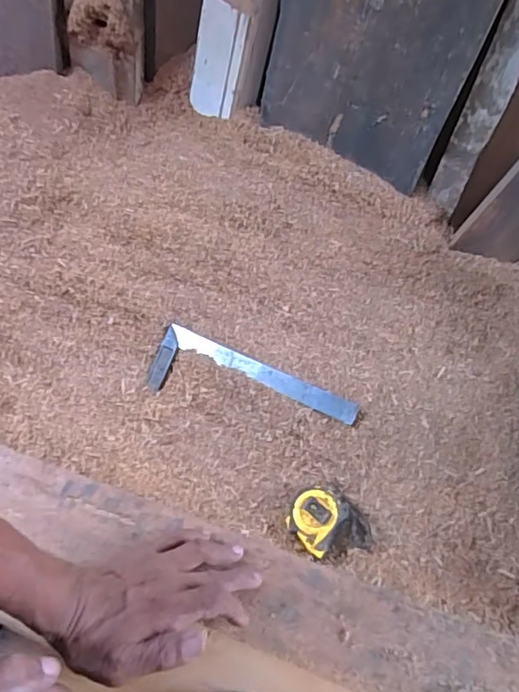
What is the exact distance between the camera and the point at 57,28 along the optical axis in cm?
96.3

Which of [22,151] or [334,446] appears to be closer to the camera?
[334,446]

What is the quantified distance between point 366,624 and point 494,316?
1.614ft

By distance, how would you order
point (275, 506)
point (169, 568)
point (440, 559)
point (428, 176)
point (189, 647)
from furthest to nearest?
point (428, 176) → point (275, 506) → point (440, 559) → point (169, 568) → point (189, 647)

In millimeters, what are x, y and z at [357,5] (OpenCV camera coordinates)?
(127, -442, 713)

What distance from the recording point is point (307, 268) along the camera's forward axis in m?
0.837

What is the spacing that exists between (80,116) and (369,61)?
527mm

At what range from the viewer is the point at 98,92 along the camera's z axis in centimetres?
100.2

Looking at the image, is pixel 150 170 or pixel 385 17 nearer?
pixel 385 17

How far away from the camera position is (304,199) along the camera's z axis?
85.7cm

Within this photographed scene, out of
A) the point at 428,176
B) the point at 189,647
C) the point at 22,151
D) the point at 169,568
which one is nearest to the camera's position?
the point at 189,647

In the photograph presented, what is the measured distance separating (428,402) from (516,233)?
0.968 ft

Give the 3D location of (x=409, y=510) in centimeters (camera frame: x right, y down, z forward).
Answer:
(18.3, 20.1, 66.9)

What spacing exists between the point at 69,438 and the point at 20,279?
0.289 metres

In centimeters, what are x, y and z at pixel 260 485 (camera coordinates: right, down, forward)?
(0.1, 18.2, 71.7)

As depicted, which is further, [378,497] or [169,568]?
[378,497]

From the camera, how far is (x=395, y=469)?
690 millimetres

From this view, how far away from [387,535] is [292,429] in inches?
6.88

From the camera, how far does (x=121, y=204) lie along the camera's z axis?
887 mm

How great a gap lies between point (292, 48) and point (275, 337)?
0.421 meters

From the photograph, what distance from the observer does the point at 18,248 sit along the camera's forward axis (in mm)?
896

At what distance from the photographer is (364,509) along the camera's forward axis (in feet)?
2.237

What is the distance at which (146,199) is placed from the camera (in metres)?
0.897
